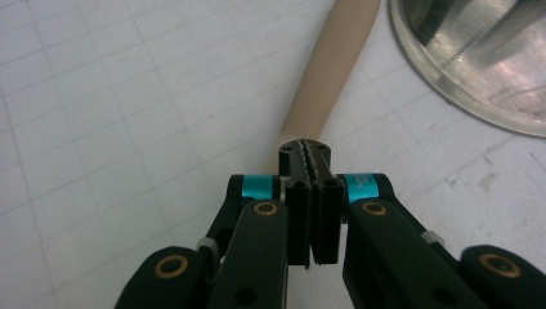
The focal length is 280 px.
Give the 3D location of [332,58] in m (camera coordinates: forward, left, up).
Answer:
(0.135, -0.029, 0.046)

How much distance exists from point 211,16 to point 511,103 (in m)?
0.161

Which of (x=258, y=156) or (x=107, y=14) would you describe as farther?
(x=107, y=14)

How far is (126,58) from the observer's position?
145mm

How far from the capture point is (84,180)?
123 mm

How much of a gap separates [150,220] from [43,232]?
4.4cm

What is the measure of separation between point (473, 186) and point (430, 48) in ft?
0.241

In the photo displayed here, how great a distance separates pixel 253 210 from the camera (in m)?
0.065

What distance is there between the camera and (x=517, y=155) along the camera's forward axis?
13.1 cm

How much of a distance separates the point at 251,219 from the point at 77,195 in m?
0.099

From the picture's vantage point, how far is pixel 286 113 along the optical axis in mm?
136

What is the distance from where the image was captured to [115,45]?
0.147 meters

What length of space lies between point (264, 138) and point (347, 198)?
0.215 ft

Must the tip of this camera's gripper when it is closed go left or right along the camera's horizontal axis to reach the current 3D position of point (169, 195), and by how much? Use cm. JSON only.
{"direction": "left", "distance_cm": 5.4}

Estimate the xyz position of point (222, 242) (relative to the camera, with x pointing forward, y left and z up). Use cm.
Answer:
(6.9, 1.3, -2.2)

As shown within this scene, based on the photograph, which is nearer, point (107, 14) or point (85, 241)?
point (85, 241)

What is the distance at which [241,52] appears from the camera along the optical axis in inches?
5.81

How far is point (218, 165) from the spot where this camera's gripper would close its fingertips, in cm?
3.6

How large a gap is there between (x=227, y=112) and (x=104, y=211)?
0.225 ft

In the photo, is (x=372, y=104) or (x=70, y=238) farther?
(x=372, y=104)

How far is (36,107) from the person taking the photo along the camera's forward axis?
0.134m

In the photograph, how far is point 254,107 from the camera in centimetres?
13.7

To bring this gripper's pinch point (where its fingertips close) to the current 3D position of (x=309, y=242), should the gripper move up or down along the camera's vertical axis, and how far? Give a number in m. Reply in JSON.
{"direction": "down", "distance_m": 0.017}

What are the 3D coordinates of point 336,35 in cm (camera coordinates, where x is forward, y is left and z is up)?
(13.9, -3.2, 5.9)

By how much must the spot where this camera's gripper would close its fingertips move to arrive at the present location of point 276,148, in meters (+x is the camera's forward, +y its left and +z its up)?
(0.010, 0.007, 0.009)
